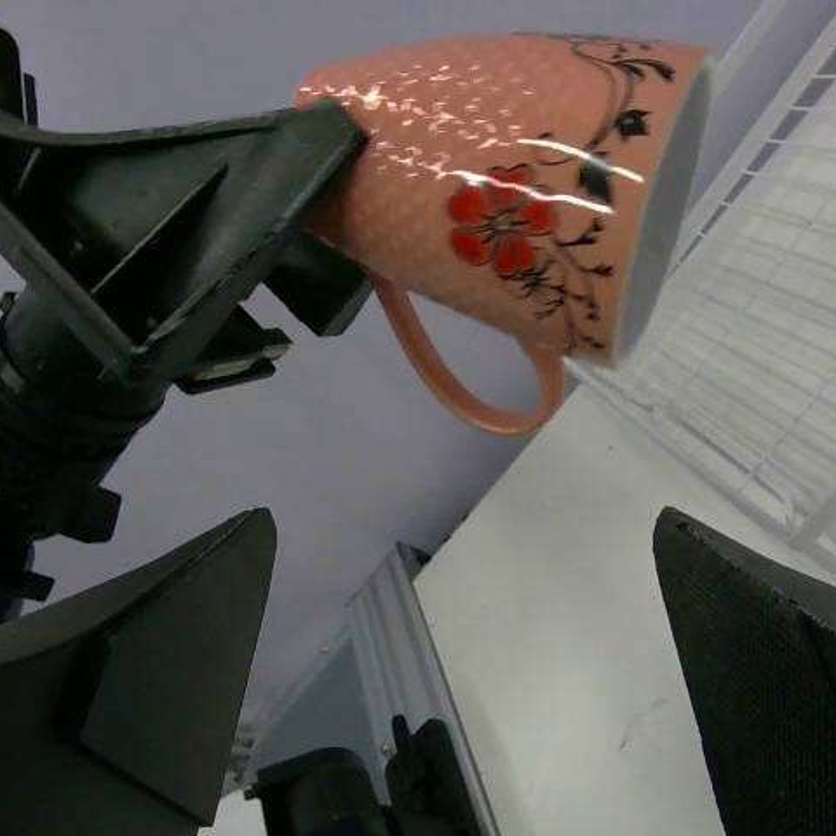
Cutting a taut straight cable from the camera to each object, which object, the orange handle at (485,417) or the pink mug at (516,190), gets the shorter cable?
The pink mug.
Pulled directly away from the camera, would the pink mug at (516,190) lead the way ahead of the orange handle at (485,417)?
No.
